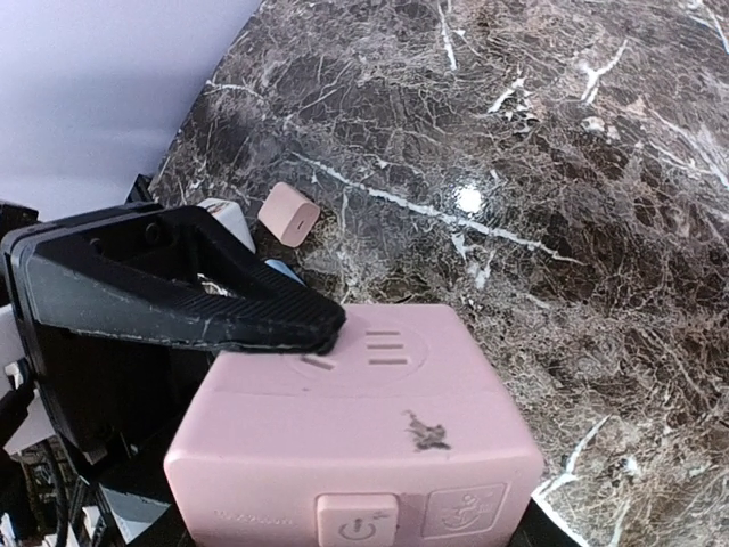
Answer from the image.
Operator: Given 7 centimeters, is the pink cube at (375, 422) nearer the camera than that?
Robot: Yes.
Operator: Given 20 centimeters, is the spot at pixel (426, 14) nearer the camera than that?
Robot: No.
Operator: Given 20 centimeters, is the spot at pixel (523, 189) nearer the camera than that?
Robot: No.
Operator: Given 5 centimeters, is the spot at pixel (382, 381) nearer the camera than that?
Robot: No.
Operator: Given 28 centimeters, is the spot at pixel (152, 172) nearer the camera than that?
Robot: No.
